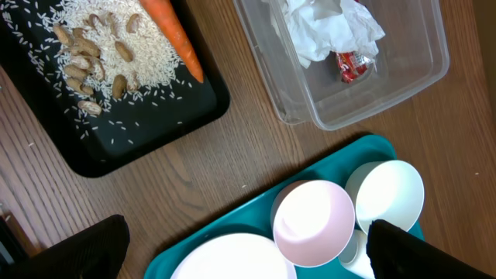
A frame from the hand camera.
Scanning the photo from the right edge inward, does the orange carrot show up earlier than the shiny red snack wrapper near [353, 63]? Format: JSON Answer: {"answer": "no"}
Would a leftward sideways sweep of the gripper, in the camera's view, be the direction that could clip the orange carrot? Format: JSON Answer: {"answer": "yes"}
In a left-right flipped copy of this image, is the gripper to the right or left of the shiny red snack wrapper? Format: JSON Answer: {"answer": "right"}
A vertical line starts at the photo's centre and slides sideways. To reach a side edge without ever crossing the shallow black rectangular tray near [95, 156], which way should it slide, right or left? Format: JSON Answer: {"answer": "right"}
